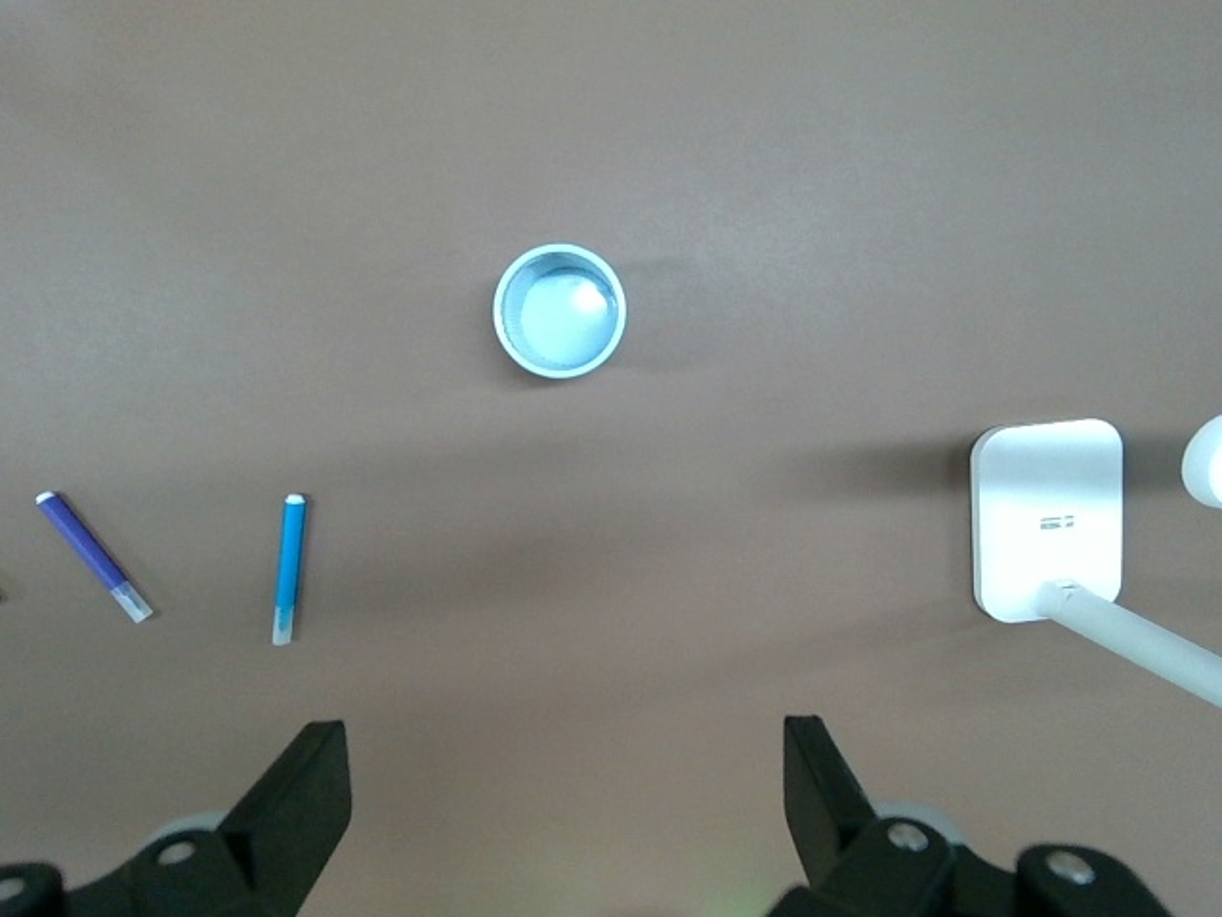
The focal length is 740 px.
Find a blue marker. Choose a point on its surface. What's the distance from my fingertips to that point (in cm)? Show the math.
Where the fingertips would meet: at (566, 730), depth ~ 16.4 cm
Blue marker: at (52, 505), depth ~ 61.0 cm
Ahead = object depth - fingertip depth = 61.0 - 16.4 = 44.6 cm
Right of the fingertips ~ -45.9 cm
Down from the fingertips ~ -2.3 cm
Straight-line distance = sqrt(ahead**2 + right**2 + down**2) = sqrt(44.6**2 + (-45.9)**2 + (-2.3)**2) = 64.0 cm
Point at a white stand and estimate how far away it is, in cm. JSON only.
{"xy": [1045, 478], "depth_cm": 59.9}
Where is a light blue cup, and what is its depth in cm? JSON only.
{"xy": [558, 304], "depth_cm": 59.0}
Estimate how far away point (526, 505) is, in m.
0.623
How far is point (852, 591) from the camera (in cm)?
63.5
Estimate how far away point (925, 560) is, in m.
0.630
